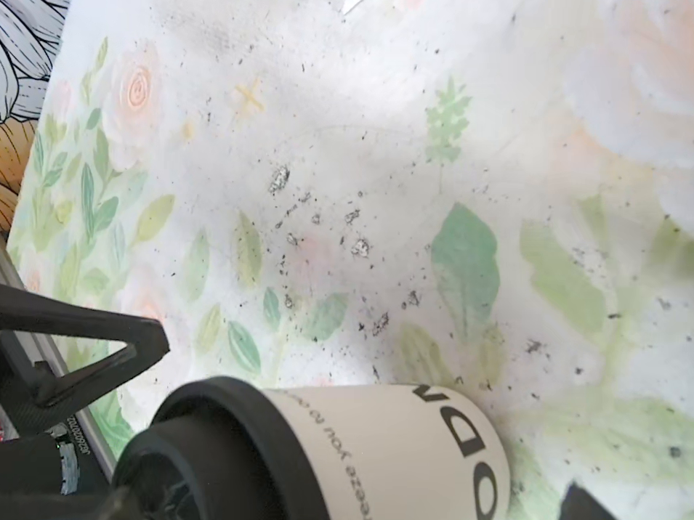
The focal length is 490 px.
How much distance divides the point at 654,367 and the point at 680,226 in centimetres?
4.5

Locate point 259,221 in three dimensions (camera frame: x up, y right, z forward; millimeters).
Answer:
(21, -52, 289)

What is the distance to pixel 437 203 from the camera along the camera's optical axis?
21.7cm

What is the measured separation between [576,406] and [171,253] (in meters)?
0.272

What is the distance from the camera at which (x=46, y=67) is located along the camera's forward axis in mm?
540

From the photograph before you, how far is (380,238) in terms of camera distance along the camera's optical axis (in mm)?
235

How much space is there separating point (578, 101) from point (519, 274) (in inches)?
2.57

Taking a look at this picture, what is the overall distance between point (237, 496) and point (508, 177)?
148 mm

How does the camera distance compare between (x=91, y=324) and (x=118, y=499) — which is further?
(x=91, y=324)

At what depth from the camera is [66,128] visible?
466 mm

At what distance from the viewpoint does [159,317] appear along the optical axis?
0.350 m

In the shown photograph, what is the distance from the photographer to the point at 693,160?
0.159 m

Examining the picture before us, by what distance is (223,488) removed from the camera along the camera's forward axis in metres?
0.112

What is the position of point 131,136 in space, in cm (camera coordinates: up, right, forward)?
(9.3, -17.4, 38.9)

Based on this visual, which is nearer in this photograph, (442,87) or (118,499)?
(118,499)

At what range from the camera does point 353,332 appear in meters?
0.243

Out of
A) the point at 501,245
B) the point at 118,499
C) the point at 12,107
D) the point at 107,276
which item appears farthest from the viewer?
the point at 12,107

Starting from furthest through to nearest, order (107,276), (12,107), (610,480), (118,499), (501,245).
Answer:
1. (12,107)
2. (107,276)
3. (501,245)
4. (610,480)
5. (118,499)

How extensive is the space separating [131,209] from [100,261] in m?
0.060

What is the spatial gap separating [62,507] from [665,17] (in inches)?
9.08

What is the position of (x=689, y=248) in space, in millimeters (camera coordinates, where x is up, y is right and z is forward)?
(4, 112, 159)

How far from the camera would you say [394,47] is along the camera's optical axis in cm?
23.4

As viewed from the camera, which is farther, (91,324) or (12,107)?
(12,107)
